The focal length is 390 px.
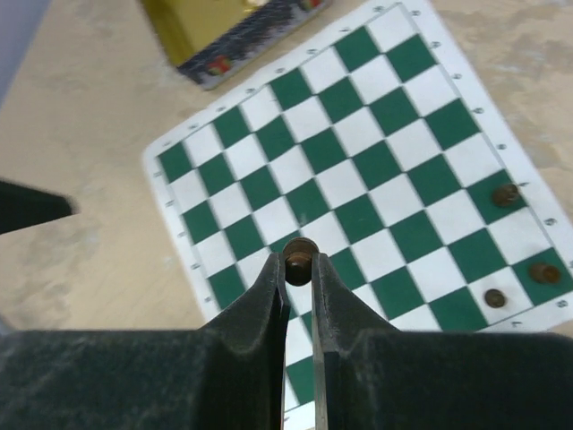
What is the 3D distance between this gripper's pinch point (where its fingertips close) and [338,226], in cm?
21.6

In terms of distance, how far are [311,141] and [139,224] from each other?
21.2 centimetres

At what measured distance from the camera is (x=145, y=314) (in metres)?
0.423

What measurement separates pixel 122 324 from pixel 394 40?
40.6 cm

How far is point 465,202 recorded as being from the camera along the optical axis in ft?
1.072

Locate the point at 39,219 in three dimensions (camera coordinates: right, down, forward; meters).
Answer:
(-0.151, 0.003, 0.243)

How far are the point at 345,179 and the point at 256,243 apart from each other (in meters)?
0.107

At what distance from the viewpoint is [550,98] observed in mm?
314

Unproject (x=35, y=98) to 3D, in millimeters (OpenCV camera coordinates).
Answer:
(-322, -149, 511)

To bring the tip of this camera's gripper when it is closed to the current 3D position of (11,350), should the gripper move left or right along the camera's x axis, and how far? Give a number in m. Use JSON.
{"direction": "left", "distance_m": 0.029}

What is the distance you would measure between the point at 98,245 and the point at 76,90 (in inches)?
7.68

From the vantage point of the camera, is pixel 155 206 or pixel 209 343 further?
pixel 155 206

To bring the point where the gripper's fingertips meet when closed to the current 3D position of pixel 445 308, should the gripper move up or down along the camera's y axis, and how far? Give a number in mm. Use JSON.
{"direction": "down", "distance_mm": 62}

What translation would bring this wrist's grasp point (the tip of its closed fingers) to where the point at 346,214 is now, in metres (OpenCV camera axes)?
(0.050, -0.018, 0.210)

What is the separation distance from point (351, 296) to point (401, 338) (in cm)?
6.6

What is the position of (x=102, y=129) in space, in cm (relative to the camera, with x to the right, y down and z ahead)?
(-21.7, -10.1, 46.9)

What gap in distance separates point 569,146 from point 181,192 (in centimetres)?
36.4

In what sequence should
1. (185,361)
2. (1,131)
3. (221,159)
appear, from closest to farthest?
(185,361) → (221,159) → (1,131)

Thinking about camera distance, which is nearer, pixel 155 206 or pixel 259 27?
pixel 259 27

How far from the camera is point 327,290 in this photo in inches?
4.00

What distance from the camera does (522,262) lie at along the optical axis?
307 millimetres

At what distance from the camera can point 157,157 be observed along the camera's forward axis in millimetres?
438

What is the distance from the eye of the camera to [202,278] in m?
0.403

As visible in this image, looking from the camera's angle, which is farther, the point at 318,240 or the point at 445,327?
the point at 318,240

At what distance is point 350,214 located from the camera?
1.175 feet

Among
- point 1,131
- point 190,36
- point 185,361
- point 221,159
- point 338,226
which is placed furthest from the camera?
point 1,131

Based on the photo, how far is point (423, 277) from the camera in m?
0.331
